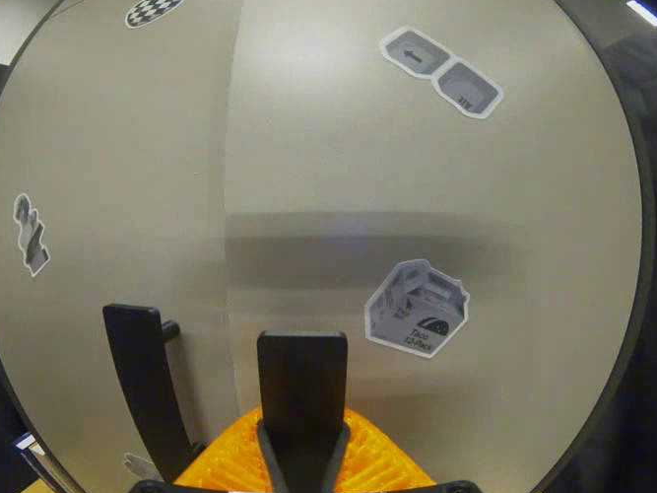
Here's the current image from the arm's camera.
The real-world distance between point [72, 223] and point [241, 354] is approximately 128 mm.
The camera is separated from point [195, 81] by 128 mm.
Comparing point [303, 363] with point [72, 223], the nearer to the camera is point [303, 363].
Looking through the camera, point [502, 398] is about 126 mm away.
